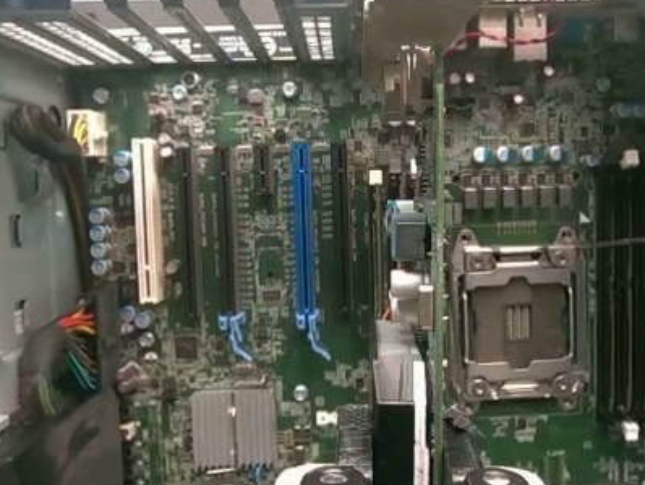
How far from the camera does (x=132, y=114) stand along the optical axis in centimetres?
34.7

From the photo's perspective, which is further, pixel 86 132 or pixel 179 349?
pixel 179 349

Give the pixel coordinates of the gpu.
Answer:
[399, 419]

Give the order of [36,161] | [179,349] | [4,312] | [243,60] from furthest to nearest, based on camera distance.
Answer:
[179,349], [243,60], [36,161], [4,312]

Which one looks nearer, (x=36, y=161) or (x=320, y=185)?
(x=36, y=161)

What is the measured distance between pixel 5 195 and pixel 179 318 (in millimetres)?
109

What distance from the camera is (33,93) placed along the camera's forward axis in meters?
0.312

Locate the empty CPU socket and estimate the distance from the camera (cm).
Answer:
(512, 321), 34.5 cm

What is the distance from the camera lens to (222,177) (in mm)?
345

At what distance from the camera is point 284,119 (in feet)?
1.129

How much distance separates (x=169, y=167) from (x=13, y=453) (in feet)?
0.518

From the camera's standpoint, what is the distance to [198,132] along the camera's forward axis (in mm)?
347

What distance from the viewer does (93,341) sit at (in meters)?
0.332

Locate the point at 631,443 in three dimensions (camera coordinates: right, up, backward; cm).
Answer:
(16.6, -10.9, -33.2)

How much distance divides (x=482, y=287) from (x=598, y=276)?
0.066m

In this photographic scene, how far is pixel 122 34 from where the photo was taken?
0.917 feet

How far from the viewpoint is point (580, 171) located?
33.9cm

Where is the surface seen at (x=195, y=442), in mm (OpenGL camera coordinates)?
(-68, -108, -353)

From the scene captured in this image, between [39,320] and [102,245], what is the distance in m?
0.051
